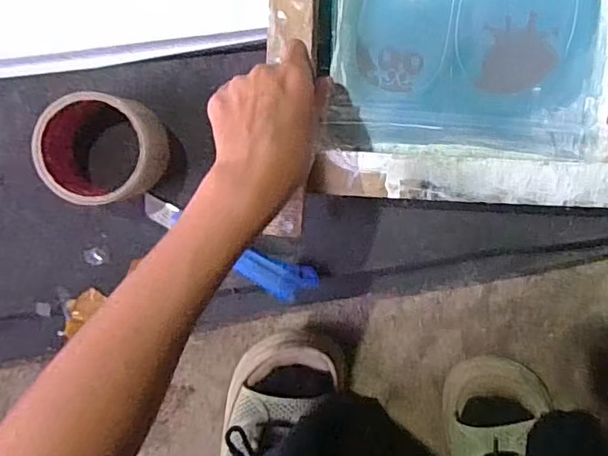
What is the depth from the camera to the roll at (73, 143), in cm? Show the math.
Opposite edges: (30, 149), (171, 149)
Physical size parallel to the image plane ≈ 11.4 cm
Size in the image = 171 - 30 = 141 px
Focal length ≈ 520 px
Depth = focal length × physical size / size in the image = 520 × 11.4 / 141 = 42.0 cm
